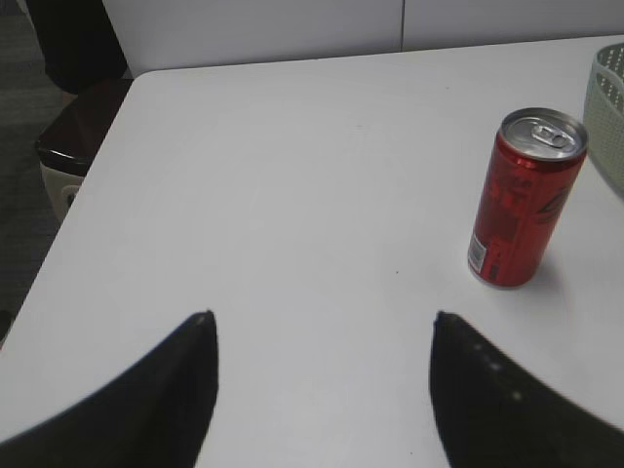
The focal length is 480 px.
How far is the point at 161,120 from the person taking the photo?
58.6 centimetres

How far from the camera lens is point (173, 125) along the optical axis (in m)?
0.58

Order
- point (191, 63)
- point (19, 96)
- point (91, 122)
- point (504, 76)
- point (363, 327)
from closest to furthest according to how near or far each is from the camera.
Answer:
point (363, 327) → point (504, 76) → point (191, 63) → point (91, 122) → point (19, 96)

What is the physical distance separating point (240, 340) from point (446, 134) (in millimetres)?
313

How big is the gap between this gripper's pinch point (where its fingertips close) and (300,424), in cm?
22.8

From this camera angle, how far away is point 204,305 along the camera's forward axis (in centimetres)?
39.4

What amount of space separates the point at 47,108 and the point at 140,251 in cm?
174.7

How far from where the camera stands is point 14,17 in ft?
8.12

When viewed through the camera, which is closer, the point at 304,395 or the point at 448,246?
the point at 304,395

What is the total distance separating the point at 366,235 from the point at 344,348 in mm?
113

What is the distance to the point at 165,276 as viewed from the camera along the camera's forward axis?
418mm

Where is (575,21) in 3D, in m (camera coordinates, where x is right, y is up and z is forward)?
(0.351, 0.261, 0.644)

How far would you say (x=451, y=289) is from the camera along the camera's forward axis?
38.5 cm

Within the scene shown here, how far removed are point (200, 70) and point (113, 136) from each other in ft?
0.53

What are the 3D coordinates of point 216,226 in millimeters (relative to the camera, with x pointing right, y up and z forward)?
(-90, -8, 455)

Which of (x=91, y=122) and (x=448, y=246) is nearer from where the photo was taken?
(x=448, y=246)

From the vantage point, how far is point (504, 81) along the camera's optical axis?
58.0 centimetres

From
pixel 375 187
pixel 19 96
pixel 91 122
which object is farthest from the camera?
pixel 19 96

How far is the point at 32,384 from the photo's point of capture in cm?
35.8

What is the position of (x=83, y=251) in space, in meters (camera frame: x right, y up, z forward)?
(-0.212, -0.031, 0.447)

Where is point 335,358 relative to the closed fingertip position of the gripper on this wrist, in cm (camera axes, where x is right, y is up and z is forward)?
(1.5, -6.8, 23.3)

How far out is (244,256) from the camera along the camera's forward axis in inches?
16.77

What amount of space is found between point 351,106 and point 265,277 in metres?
0.26

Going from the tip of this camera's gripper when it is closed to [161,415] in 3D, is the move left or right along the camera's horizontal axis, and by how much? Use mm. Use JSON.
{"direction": "left", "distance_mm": 29}

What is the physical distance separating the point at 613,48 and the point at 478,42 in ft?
0.69

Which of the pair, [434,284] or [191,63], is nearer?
[434,284]

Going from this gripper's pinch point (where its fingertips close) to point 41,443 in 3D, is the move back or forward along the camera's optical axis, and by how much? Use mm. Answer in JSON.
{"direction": "back", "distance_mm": 53}
